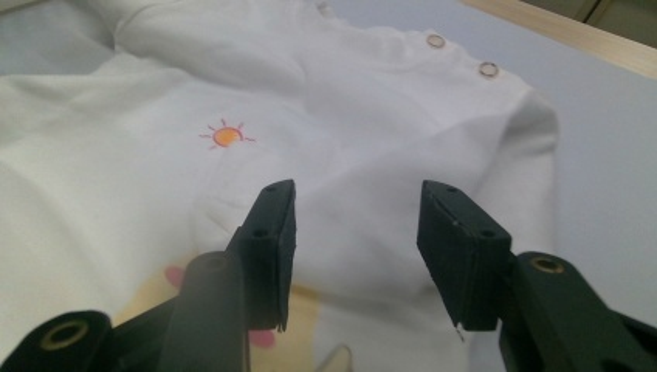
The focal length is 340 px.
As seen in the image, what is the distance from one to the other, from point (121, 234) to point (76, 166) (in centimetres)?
5.1

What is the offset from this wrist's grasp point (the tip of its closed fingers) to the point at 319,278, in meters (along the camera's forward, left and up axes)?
(0.002, 0.012, -0.025)

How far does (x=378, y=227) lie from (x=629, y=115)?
8.29 inches

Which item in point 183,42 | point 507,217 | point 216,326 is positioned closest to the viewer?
point 216,326

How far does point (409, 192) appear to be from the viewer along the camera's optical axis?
0.140m

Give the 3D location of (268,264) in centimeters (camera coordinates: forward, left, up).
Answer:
(7.1, 1.2, -1.7)

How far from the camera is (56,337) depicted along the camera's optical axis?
0.172 ft

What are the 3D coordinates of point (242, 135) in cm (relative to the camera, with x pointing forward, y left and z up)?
(18.5, 4.7, 2.7)

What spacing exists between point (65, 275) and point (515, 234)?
185mm

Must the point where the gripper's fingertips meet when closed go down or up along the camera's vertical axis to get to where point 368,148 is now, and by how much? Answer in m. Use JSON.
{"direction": "up", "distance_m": 0.026}

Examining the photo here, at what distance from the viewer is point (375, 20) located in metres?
0.269

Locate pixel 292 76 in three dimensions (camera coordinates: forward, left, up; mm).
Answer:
(214, 23, 69)

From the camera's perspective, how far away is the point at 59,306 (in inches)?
5.06

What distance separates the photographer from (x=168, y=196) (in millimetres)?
160

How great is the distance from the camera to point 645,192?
0.176 m

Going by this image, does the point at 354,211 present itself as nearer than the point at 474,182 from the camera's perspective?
Yes

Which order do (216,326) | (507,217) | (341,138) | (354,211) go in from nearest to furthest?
(216,326)
(354,211)
(507,217)
(341,138)

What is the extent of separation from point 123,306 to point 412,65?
205 mm

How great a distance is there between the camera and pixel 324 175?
0.168m

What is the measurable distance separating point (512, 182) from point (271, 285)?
13.6cm

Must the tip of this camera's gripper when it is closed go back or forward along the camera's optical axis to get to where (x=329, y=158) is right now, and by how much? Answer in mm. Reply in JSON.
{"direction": "forward", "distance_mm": 63}

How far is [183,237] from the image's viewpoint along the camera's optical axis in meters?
0.148

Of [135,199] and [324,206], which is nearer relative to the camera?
[324,206]

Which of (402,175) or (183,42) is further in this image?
(183,42)

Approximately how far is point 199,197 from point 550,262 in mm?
142

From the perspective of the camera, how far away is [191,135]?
184mm

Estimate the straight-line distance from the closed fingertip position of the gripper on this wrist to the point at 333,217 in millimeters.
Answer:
16
